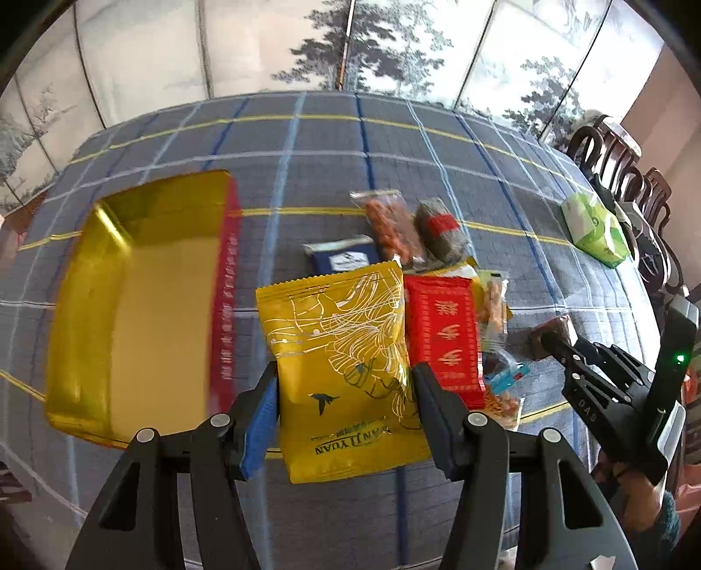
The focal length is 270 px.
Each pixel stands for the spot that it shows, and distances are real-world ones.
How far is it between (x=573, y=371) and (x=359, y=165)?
0.315 meters

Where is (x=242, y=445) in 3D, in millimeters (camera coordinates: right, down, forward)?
(-31, 43, 66)

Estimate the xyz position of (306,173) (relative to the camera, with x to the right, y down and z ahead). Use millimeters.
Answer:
(-50, -144, 288)

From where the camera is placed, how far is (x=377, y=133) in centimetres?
34.8

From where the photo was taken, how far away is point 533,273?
26.9cm

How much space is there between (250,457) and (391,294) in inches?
3.42

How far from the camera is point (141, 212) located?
0.224 meters

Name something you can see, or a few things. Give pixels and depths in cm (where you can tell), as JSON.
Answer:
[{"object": "red band", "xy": [440, 230]}, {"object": "yellow snack bag", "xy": [342, 351], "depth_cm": 10.9}]

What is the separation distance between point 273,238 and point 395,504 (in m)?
0.249

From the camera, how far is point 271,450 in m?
0.166

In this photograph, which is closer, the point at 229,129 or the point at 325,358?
the point at 325,358

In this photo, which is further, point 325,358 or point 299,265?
point 299,265

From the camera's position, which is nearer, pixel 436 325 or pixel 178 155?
pixel 436 325

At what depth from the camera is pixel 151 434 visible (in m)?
0.060

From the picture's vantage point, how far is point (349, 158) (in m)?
0.310

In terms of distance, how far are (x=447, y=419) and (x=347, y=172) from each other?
0.292 m

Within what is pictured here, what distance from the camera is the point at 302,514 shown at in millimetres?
145

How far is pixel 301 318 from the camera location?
0.374 ft
